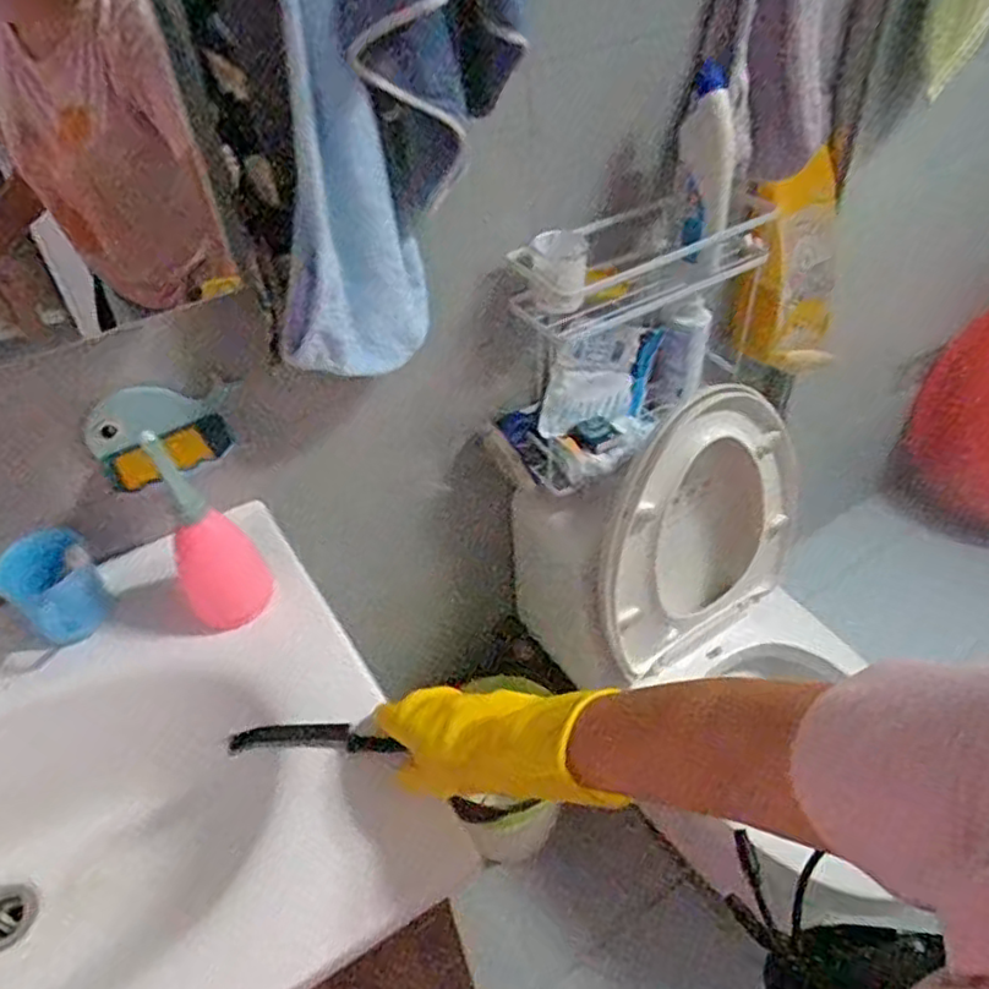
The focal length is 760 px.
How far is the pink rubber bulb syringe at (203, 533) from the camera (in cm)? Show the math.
Endpoints: (140, 433), (250, 622)
Real size ≈ 21.1 cm
Apparent size = √((250 - 140)² + (622 - 433)²) = 219 px
Distance from the camera = focal length · real size / apparent size = 760 · 21.1 / 219 = 73.2 cm
